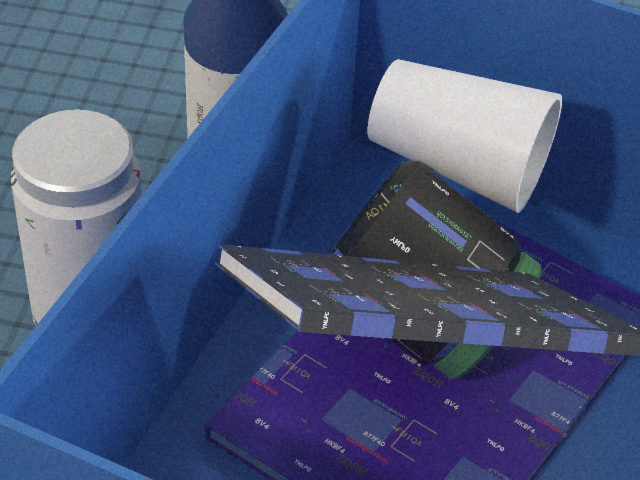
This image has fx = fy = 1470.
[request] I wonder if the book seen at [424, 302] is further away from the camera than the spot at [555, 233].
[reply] no
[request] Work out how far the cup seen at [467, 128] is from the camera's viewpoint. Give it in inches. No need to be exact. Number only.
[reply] 31
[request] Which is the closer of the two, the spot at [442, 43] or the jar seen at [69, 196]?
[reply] jar seen at [69, 196]
